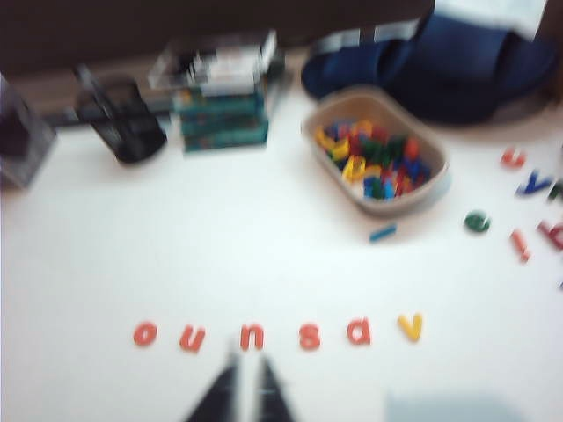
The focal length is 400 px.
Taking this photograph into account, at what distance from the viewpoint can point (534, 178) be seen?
1.409 feet

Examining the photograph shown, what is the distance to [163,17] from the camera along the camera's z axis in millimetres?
642

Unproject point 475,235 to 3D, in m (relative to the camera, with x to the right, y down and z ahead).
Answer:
(0.193, 0.026, 0.410)

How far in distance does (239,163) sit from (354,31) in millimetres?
292

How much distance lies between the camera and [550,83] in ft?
1.569

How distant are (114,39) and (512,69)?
1.996 feet

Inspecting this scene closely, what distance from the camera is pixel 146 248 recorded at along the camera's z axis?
500mm

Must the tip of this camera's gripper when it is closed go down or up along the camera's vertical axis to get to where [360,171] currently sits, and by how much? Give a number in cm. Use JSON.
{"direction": "up", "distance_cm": 8.3}

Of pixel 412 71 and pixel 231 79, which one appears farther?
pixel 231 79

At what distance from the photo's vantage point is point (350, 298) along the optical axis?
0.400 m

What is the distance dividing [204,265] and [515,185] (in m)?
0.356

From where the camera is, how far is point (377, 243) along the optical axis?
0.430m

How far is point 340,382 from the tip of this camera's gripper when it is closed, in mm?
290

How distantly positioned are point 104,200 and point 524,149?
54.6 cm

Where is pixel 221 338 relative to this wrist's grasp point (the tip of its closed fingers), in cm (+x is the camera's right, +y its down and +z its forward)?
(-5.7, 9.4, 31.0)

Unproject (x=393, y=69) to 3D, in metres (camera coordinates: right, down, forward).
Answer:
(0.133, -0.174, 0.498)

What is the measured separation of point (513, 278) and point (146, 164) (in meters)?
0.494

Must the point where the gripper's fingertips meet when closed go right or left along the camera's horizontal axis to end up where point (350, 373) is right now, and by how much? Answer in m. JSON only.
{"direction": "right", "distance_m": 0.066}

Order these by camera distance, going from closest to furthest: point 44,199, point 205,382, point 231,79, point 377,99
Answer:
point 205,382 → point 377,99 → point 231,79 → point 44,199

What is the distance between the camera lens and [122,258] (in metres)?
0.498

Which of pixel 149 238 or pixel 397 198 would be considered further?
pixel 149 238

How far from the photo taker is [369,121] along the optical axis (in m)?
0.530

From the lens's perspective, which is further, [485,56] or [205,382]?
[485,56]

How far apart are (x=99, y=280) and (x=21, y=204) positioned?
9.19 inches

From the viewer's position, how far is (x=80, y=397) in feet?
1.323

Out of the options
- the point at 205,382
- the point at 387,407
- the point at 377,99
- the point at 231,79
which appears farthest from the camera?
the point at 231,79

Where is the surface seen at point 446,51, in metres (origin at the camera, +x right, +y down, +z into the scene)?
(0.179, -0.178, 0.451)
